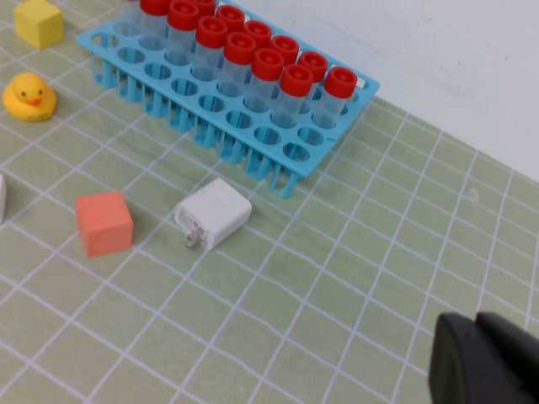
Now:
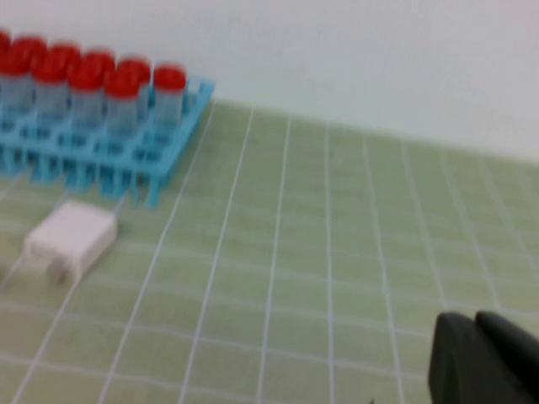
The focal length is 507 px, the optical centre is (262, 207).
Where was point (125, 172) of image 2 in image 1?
[272, 160]
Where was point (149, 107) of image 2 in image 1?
[312, 100]
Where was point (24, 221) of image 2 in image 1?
[179, 178]
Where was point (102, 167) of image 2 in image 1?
[255, 150]
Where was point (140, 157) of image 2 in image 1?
[289, 150]
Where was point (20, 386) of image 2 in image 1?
[144, 329]
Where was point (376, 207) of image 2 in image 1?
[491, 263]
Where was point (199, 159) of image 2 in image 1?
[339, 157]
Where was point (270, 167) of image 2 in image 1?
[403, 186]
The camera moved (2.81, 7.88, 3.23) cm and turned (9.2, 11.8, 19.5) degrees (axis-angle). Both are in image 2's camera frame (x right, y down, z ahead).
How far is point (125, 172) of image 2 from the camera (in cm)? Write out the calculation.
Same point in image 1: (272, 160)
Lens distortion: small
Corrected for the turn = (272, 160) rotated by (-9.2, -11.8, -19.5) degrees = (166, 257)
Shift in y = 257 − 172 = 85 px
Pixels from centre = 257 − 207 = 50 px
Depth = (focal length × move down − pixels from centre × move ahead) / shift = (507 × 7.88 − 50 × 3.23) / 85 = (3995.16 − 161.5) / 85 = 3833.66 / 85 = 45.1 cm
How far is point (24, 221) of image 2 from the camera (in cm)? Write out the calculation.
Same point in image 1: (179, 178)
Lens distortion: small
Corrected for the turn = (179, 178) rotated by (-9.2, -11.8, -19.5) degrees = (76, 309)
Shift in y = 309 − 221 = 88 px
Pixels from centre = 309 − 207 = 102 px
Depth = (focal length × move down − pixels from centre × move ahead) / shift = (507 × 7.88 − 102 × 3.23) / 88 = (3995.16 − 329.46) / 88 = 3665.7 / 88 = 41.7 cm
